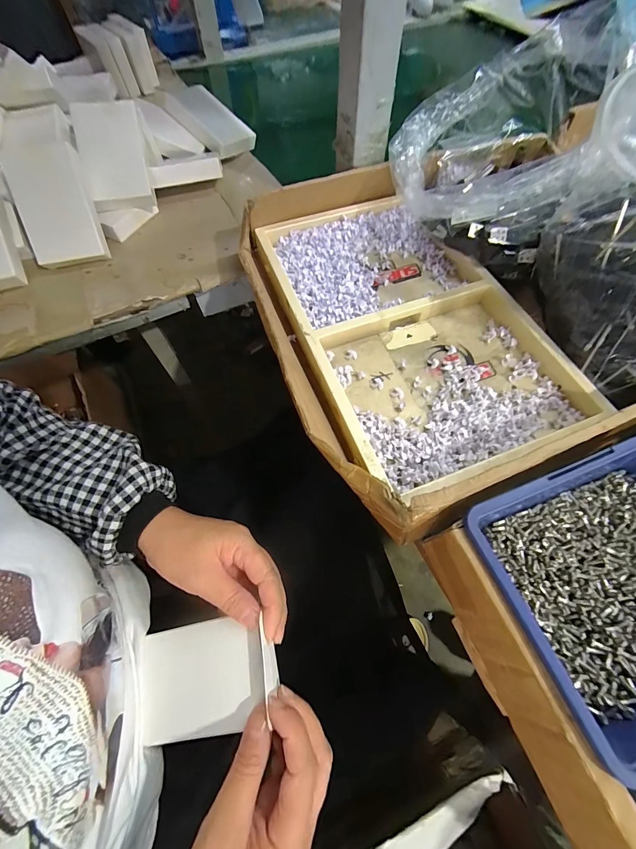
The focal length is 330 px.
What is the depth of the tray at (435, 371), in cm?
29.5
